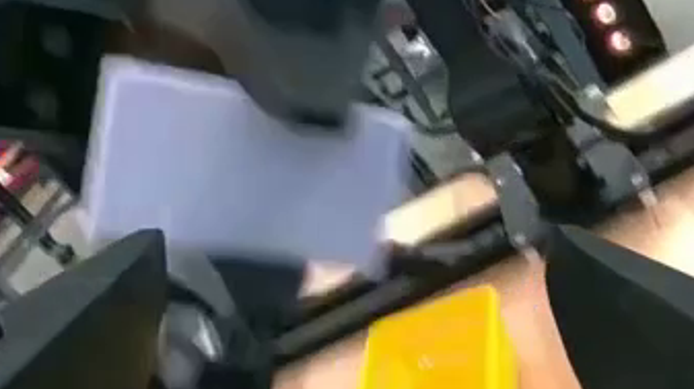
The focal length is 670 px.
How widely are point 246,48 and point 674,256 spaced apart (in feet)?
1.53

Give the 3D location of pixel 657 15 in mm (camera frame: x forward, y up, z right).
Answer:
(2710, 720, 1236)

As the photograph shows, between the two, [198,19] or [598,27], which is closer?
[198,19]

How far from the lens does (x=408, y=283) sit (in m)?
0.66

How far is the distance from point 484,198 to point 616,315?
636 mm

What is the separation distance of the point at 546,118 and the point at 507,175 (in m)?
0.14

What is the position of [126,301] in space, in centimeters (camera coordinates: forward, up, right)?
(8.8, -1.4, -2.9)

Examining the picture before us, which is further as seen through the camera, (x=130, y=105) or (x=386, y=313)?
(x=386, y=313)

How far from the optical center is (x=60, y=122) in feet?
0.64

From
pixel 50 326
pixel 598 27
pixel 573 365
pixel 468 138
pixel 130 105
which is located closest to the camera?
pixel 50 326

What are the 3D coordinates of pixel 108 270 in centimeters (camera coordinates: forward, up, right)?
(8.6, -1.0, -3.1)

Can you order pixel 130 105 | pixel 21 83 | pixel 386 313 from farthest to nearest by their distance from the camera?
pixel 386 313 > pixel 21 83 > pixel 130 105

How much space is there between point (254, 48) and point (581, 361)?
86mm

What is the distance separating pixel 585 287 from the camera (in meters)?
0.10

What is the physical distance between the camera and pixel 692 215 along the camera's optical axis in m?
0.54

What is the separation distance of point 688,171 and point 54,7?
543 millimetres

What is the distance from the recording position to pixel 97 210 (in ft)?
0.45

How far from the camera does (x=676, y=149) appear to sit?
1.914 feet

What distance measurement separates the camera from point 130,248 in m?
0.10

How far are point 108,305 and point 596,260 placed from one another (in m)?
0.07

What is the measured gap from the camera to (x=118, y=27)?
19.5 centimetres

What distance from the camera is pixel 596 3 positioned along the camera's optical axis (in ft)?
7.48
